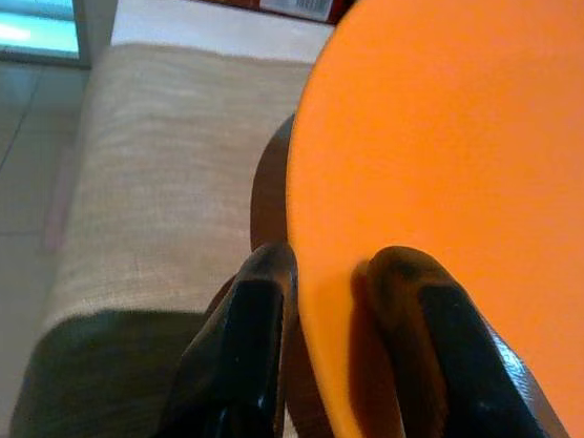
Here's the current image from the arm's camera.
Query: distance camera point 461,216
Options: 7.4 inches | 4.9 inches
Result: 4.9 inches
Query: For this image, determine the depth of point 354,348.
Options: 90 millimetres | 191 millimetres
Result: 90 millimetres
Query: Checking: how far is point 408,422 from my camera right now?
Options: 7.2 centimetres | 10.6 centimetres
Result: 7.2 centimetres
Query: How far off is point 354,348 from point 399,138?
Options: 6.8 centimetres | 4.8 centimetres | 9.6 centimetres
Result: 6.8 centimetres
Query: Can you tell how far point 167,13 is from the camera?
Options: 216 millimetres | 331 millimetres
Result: 331 millimetres
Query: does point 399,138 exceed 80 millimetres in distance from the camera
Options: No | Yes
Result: Yes
